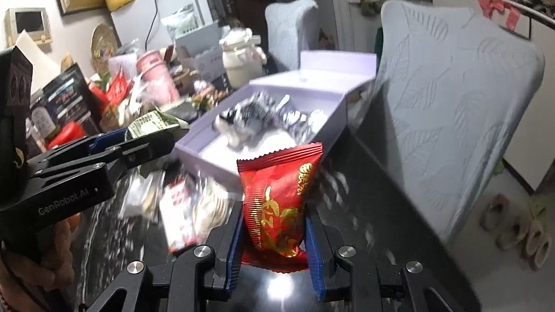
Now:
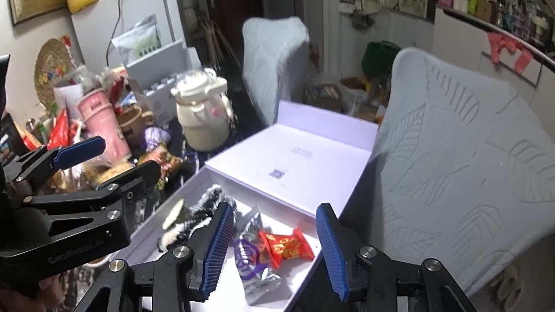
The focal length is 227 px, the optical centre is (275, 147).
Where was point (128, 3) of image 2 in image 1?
[163, 0]
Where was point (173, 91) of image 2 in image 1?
[221, 41]
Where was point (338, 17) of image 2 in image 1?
[348, 7]
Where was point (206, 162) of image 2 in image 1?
[249, 83]
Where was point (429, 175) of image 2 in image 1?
[422, 85]
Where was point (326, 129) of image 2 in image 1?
[337, 65]
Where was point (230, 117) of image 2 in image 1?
[264, 59]
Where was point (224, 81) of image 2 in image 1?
[258, 37]
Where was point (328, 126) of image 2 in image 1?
[339, 63]
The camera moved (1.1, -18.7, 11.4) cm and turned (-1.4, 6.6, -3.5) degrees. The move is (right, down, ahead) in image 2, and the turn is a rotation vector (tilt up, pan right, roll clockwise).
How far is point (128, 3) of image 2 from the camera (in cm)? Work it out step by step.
In image 1: (163, 0)
Lens distortion: too large to triangulate
Estimated depth ≈ 65.5 cm
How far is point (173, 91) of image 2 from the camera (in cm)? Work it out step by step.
In image 1: (221, 41)
Lens distortion: too large to triangulate
Estimated depth ≈ 38.3 cm
